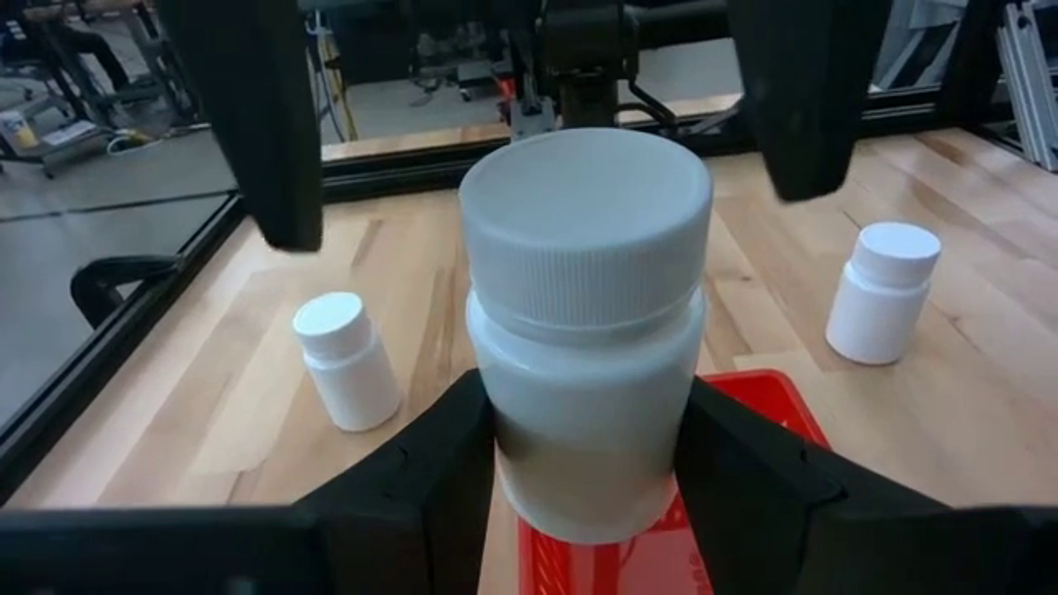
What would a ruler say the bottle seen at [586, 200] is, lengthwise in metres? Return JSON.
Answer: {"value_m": 0.07}
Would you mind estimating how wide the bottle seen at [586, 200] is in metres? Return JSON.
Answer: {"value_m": 0.03}
